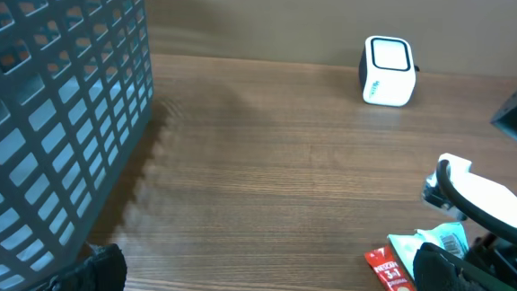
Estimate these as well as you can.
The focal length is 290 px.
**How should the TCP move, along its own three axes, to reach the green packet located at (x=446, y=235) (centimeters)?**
right: 20.4 centimeters, down: 15.7 centimeters, forward: 18.9 centimeters

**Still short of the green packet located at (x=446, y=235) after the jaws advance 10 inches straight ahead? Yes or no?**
no

